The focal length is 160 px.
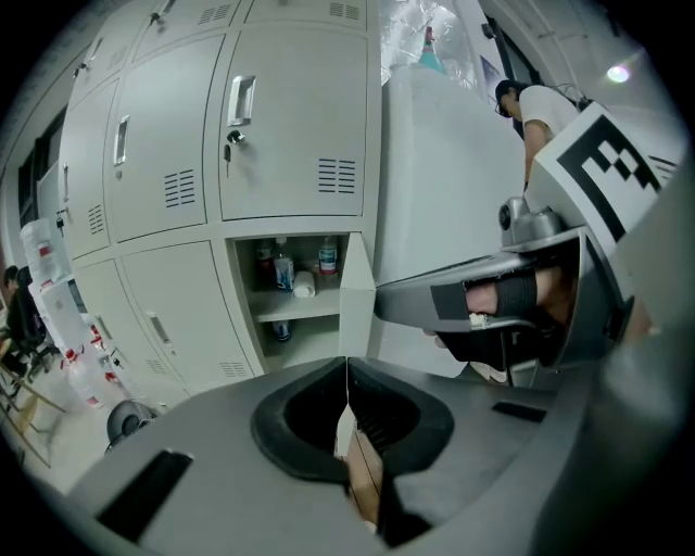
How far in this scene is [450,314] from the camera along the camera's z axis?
8.0 cm

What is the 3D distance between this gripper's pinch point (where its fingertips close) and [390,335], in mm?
261

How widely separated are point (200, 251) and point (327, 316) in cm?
55.5

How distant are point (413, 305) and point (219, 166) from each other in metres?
0.34

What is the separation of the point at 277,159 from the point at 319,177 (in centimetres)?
7.9

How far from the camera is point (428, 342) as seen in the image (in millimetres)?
402

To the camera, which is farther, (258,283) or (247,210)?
(258,283)

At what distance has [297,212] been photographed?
0.891 feet

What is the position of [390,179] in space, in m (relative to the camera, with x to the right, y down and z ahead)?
(0.086, -0.200, 0.299)

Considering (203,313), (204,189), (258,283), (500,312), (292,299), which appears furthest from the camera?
(258,283)

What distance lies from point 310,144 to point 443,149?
9.64 inches

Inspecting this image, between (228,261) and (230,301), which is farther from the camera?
(230,301)

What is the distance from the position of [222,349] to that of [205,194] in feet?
1.15

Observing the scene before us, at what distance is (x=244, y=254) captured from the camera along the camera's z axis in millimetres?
432

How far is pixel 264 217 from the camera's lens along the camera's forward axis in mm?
260

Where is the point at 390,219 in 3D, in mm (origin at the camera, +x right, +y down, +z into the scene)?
(88, -122, 326)

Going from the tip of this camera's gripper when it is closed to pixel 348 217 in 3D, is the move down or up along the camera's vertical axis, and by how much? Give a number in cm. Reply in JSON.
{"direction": "up", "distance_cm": 16.8}

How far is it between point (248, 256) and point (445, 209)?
0.55m

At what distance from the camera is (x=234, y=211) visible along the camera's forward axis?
0.783ft

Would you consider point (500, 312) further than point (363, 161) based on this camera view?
No

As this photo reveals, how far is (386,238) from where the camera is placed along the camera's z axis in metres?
0.35

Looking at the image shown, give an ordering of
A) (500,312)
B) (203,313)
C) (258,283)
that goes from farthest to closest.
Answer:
(258,283)
(203,313)
(500,312)

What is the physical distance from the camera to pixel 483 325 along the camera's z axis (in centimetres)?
7.2

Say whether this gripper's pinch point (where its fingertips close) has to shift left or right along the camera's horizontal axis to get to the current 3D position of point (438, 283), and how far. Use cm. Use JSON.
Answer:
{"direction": "right", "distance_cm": 4.0}

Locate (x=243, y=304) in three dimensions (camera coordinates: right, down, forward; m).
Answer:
(-0.228, 0.058, 0.322)

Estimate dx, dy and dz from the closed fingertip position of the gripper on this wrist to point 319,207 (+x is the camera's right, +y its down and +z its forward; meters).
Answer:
(-0.059, -0.180, 0.170)

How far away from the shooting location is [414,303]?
9.7 centimetres
